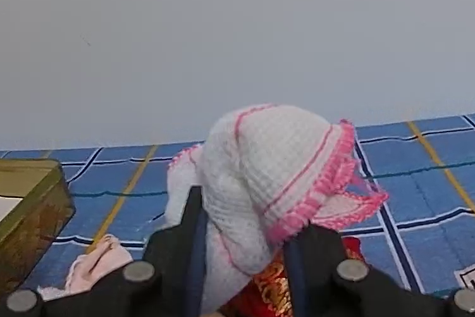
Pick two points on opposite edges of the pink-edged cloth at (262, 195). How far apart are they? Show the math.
Physical size: about 3.9 cm
Endpoints: (217, 121), (288, 238)
Size in pixels = sqrt((288 - 217)^2 + (238 - 121)^2) = 137 px
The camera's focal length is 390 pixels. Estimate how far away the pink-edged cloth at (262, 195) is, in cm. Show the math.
Depth = focal length * physical size / size in pixels = 390 * 3.9 / 137 = 11.1 cm
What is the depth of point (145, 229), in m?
0.317
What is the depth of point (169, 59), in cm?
47.8
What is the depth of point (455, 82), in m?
0.472
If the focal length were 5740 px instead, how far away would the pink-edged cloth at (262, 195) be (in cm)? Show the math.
Depth = focal length * physical size / size in pixels = 5740 * 3.9 / 137 = 163.4 cm
